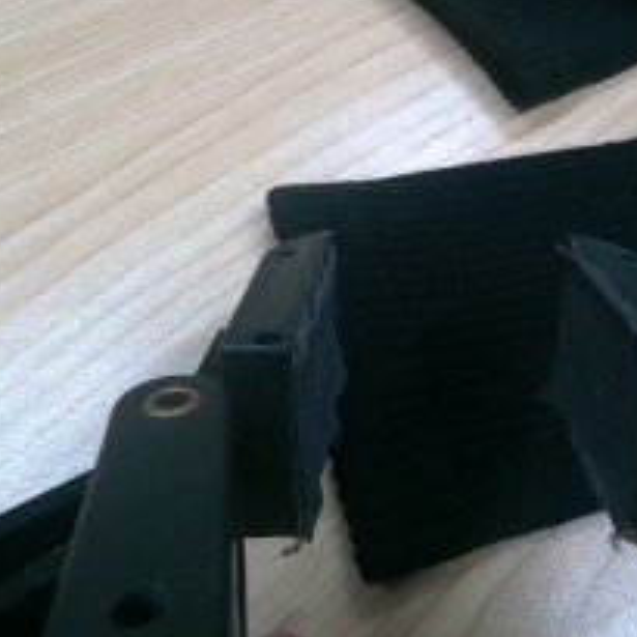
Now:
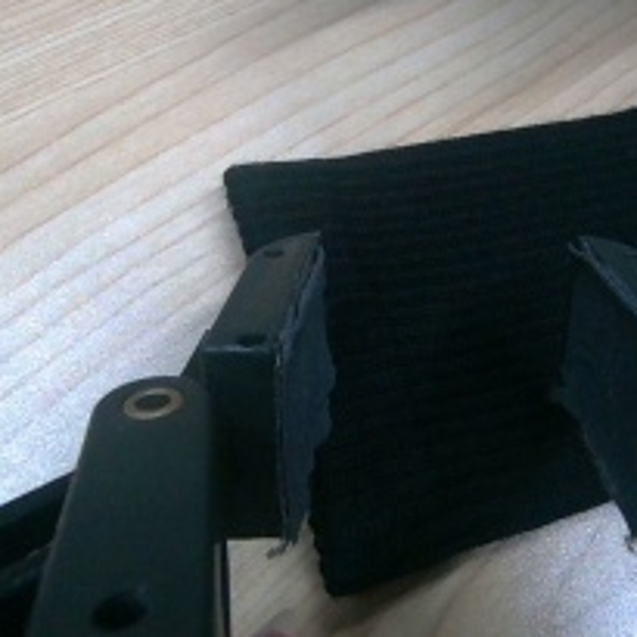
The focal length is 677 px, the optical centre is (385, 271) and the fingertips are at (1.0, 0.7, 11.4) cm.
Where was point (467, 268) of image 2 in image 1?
[497, 288]
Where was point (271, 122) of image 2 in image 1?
[311, 153]
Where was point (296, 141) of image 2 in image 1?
[335, 170]
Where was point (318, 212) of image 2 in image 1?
[353, 230]
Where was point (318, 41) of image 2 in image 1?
[353, 77]
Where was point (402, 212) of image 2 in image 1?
[436, 236]
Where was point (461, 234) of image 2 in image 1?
[491, 256]
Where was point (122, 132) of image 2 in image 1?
[174, 162]
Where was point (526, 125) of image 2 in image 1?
[548, 151]
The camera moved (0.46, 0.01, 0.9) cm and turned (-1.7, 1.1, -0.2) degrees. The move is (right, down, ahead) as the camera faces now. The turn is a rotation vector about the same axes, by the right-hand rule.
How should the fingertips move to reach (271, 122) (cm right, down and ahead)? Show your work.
In image 1: (311, 153)
Lens distortion: small
Without the rotation = (311, 153) rotated by (1.7, -1.1, 0.2) degrees = (298, 132)
Parallax in x = 298 - 271 = 27 px
Pixels from centre = 298 - 385 = -87 px
Depth = (focal length * move right - pixels from centre * move ahead) / parallax = (677 * 0.46 - (-87) * 0.9) / 27 = (311.42 - (-78.3)) / 27 = 389.72 / 27 = 14.4 cm
Right of the camera = (x - centre x) * depth / focal length = (271 - 385) * 14.4 / 677 = -2.4 cm
Down from the camera = (y - centre y) * depth / focal length = (122 - 271) * 14.4 / 677 = -3.2 cm
Offset = (right, down, depth) - fingertips = (-2.4, -3.2, 14.4) - (1.0, 0.7, 11.4) = (-3.4, -3.9, 3.0) cm
Is that point where the fingertips would close? no
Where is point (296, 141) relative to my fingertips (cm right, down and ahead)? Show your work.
In image 1: (335, 170)
Lens distortion: small
Without the rotation = (335, 170) rotated by (1.7, -1.1, 0.2) degrees = (322, 149)
Parallax in x = 322 - 296 = 26 px
Pixels from centre = 322 - 385 = -63 px
Depth = (focal length * move right - pixels from centre * move ahead) / parallax = (677 * 0.46 - (-63) * 0.9) / 26 = (311.42 - (-56.7)) / 26 = 368.12 / 26 = 14.2 cm
Right of the camera = (x - centre x) * depth / focal length = (296 - 385) * 14.2 / 677 = -1.9 cm
Down from the camera = (y - centre y) * depth / focal length = (141 - 271) * 14.2 / 677 = -2.7 cm
Offset = (right, down, depth) - fingertips = (-1.9, -2.7, 14.2) - (1.0, 0.7, 11.4) = (-2.9, -3.4, 2.8) cm
Is that point where the fingertips would close? no
